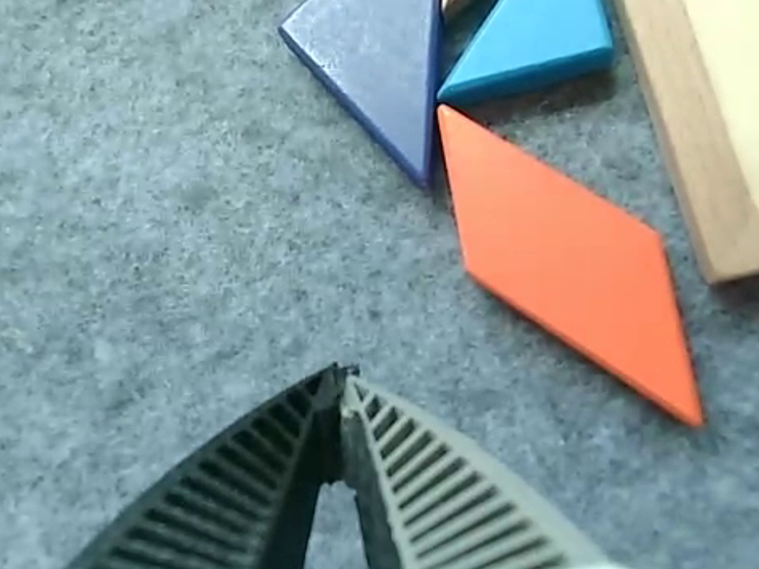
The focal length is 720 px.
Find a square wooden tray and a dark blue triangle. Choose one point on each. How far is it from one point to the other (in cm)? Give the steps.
Square wooden tray: pixel (681, 96), depth ≈ 13.3 cm
Dark blue triangle: pixel (377, 31), depth ≈ 14.6 cm
Offset in the image plane ≈ 5.8 cm
Depth offset = 14.6 − 13.3 = 1.3 cm
Total distance = √(offset in the image plane² + depth offset²) = √(5.8² + 1.3²) = 5.9 cm
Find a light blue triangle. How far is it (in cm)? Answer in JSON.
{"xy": [532, 24], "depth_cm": 13.9}
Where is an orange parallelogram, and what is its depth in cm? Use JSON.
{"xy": [566, 259], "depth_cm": 13.1}
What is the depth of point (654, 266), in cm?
12.7
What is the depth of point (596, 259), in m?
0.130
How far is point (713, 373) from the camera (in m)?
0.131
